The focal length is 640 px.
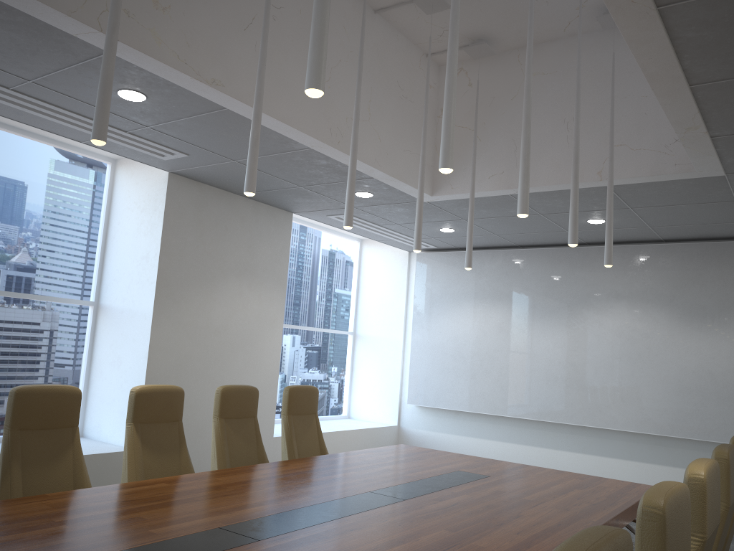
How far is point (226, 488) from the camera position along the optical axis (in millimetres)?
3716

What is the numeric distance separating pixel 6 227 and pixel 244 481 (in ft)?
13.7

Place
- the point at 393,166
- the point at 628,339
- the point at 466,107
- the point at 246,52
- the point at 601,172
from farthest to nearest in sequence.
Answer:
the point at 628,339
the point at 466,107
the point at 393,166
the point at 601,172
the point at 246,52

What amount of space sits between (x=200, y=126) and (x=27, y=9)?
1838mm

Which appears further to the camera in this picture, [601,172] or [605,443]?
[605,443]

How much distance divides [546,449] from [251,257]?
4.96m

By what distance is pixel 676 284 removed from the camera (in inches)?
323

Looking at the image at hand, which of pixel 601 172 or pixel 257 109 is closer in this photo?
pixel 257 109

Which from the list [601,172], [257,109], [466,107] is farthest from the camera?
[466,107]

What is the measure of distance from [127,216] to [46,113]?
6.37 feet

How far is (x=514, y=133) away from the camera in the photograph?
652 centimetres

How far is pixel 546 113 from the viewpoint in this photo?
6.35 metres

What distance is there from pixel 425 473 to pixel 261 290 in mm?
3903

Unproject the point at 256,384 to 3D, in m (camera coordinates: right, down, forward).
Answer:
(-1.35, 1.34, 7.82)

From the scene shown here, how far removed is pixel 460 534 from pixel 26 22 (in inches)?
146

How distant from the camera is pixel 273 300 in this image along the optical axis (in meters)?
8.08

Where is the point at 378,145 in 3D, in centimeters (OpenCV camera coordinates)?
(11, -125, 612)

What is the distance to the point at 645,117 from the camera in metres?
5.79

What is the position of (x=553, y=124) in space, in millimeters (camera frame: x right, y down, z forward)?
(1846, -1492, 6286)

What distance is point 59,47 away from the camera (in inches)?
158

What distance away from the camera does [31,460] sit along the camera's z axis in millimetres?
3707

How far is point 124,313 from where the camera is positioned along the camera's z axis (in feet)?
22.6

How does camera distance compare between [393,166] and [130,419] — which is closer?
[130,419]
